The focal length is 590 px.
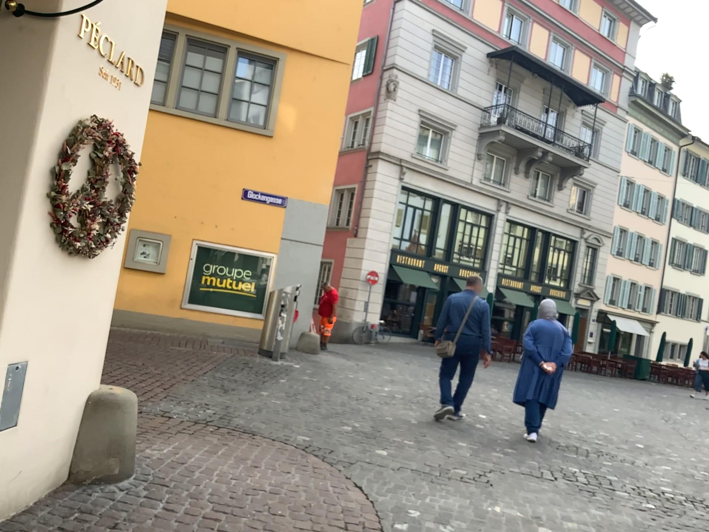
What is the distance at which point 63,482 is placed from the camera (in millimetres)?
3107

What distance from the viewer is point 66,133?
104 inches

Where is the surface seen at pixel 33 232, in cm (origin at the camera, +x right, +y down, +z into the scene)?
(-133, -14, 251)

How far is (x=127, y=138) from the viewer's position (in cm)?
311

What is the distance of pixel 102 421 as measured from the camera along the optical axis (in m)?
3.25

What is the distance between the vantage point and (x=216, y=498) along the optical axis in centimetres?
335

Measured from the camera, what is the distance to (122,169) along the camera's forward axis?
3072 millimetres

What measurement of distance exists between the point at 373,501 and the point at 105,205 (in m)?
2.42

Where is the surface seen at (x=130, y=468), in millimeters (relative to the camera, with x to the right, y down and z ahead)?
(-1250, 1154, 3398)

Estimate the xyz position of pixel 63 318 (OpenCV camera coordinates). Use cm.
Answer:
(-136, 25, 284)

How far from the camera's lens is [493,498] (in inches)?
159

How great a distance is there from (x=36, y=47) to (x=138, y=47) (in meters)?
0.73

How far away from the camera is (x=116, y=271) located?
3.26m

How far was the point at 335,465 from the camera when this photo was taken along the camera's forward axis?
14.5 feet

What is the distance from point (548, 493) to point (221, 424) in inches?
103
